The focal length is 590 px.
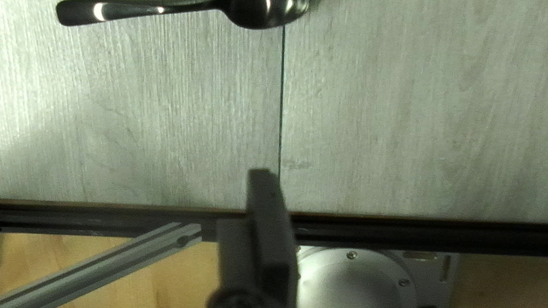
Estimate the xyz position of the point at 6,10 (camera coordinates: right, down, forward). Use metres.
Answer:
(-0.213, -0.115, 0.458)

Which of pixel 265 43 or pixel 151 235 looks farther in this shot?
pixel 151 235

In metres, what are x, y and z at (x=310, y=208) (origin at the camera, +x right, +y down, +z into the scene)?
(0.032, 0.049, 0.533)

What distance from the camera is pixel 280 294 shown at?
11.3 cm

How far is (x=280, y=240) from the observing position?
11.9 centimetres

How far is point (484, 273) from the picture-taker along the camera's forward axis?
0.555 metres

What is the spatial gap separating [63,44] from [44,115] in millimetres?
70

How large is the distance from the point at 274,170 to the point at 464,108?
158 millimetres

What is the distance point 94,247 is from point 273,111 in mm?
224

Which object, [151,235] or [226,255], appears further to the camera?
[151,235]

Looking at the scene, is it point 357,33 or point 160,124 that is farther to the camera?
point 160,124

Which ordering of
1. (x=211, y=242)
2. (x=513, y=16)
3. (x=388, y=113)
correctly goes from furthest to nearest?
(x=211, y=242)
(x=388, y=113)
(x=513, y=16)

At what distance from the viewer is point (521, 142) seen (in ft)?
1.626

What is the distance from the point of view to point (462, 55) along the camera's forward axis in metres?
0.465

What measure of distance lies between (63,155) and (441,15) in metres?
0.332

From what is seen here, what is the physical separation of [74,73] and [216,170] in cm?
14.6

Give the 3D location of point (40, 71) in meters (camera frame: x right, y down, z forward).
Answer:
(-0.195, -0.070, 0.481)

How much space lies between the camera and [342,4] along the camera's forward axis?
1.475 ft

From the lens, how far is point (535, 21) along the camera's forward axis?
452mm

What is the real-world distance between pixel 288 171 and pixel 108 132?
160 millimetres

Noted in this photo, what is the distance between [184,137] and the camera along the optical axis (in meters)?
0.504

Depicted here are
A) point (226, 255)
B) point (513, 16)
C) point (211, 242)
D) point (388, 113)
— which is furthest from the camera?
point (211, 242)

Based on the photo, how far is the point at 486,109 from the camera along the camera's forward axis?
48.4cm
